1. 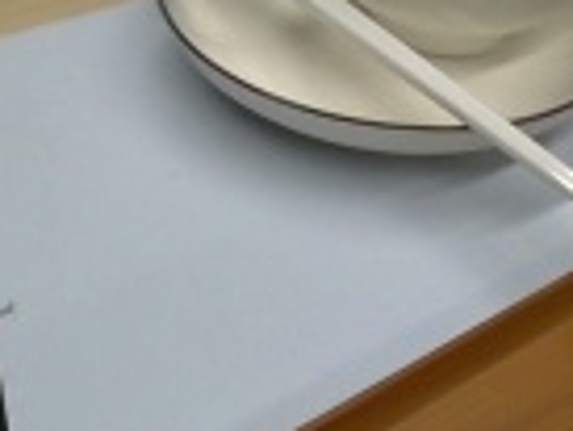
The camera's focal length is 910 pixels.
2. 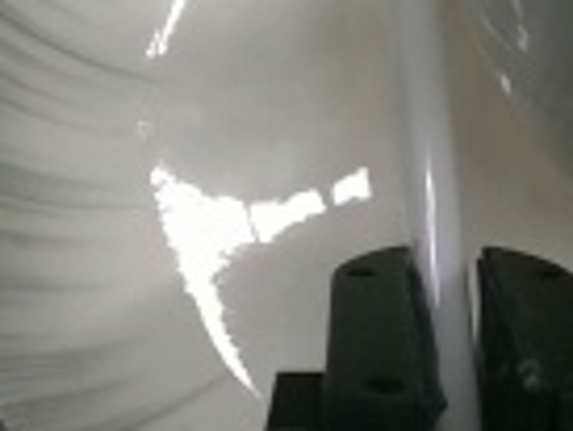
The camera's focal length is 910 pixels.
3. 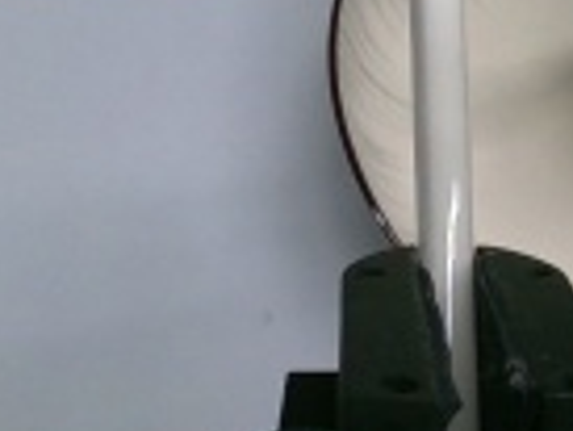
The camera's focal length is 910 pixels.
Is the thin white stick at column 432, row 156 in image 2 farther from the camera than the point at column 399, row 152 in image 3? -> no
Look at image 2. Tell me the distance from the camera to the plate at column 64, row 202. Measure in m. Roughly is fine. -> 0.12
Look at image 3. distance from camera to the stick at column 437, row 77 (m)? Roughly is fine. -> 0.10
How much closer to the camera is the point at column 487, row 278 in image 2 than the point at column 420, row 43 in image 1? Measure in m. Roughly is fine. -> 0.26
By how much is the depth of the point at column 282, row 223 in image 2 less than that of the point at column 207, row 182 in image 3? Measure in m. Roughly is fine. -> 0.09
